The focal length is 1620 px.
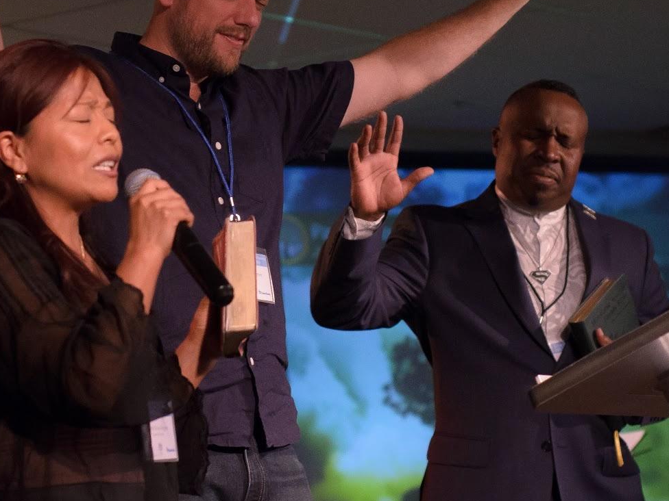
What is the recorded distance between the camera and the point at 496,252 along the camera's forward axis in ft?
10.7

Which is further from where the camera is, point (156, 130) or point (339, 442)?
point (339, 442)

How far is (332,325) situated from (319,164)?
152 inches

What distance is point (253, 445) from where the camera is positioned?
2.15m

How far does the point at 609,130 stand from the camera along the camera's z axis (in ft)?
25.8

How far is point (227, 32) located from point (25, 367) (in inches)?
33.6

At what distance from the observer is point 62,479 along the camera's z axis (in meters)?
1.67

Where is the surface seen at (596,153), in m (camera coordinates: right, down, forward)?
(1.26, -0.47, 7.84)

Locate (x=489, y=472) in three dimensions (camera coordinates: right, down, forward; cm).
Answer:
(29, 42, 307)

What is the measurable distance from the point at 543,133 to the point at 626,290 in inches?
23.8

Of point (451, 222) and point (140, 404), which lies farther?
point (451, 222)

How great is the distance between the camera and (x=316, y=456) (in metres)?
6.62

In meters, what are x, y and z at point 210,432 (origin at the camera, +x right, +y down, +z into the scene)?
(-0.16, 0.24, 2.11)

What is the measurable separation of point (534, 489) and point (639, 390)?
1.17m

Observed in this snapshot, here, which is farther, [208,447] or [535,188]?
[535,188]

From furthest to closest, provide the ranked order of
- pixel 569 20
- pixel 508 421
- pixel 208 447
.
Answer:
pixel 569 20, pixel 508 421, pixel 208 447

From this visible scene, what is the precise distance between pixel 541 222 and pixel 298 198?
11.3ft

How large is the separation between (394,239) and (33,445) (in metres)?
1.69

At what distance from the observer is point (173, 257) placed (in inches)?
86.4

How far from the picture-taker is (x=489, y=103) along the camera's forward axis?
7208 mm

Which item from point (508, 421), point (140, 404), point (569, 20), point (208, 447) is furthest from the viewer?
point (569, 20)

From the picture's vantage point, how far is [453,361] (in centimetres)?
319

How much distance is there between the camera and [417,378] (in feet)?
22.5
